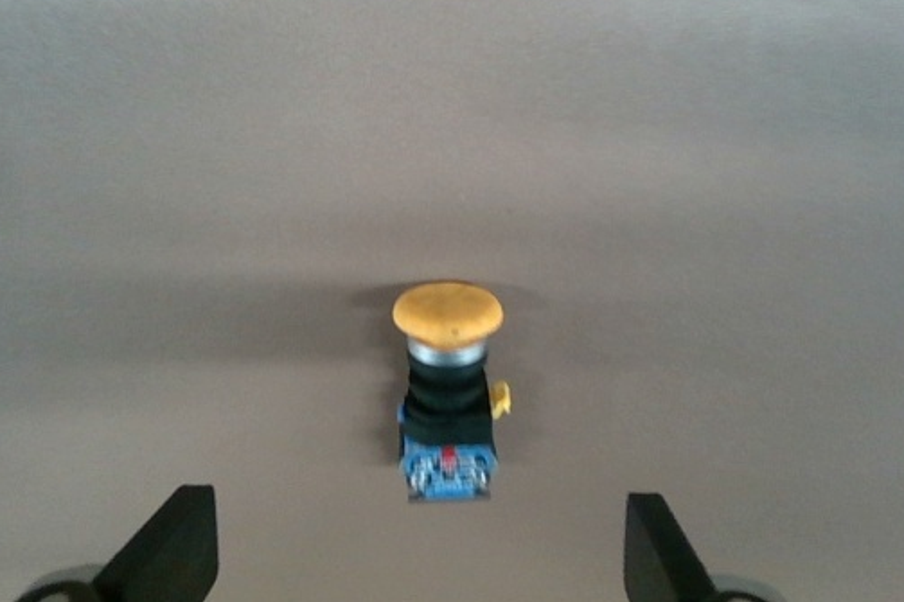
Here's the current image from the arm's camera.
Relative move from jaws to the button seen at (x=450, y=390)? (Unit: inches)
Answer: Approximately 0.2 inches to the right, 0.4 inches up and 3.4 inches forward.
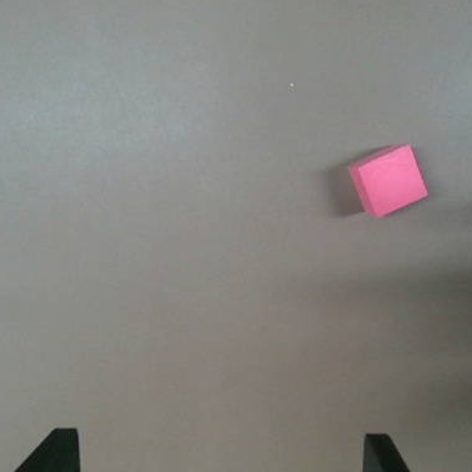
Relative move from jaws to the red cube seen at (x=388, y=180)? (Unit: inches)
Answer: Approximately 6.1 inches to the right, 5.3 inches up and 14.4 inches forward.
